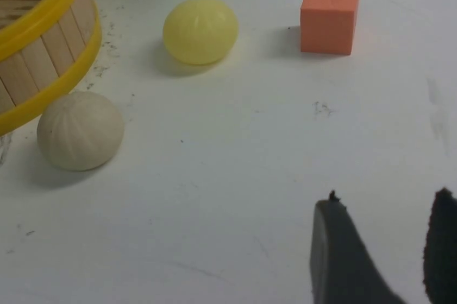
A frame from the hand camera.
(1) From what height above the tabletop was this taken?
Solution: about 9.0 in
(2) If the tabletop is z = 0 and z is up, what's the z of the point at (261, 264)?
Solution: about 0.0 in
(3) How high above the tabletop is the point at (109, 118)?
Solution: about 1.0 in
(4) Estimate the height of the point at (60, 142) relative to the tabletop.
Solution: about 1.1 in
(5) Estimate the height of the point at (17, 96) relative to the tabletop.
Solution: about 1.0 in
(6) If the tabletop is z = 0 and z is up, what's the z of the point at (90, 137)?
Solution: about 1.1 in
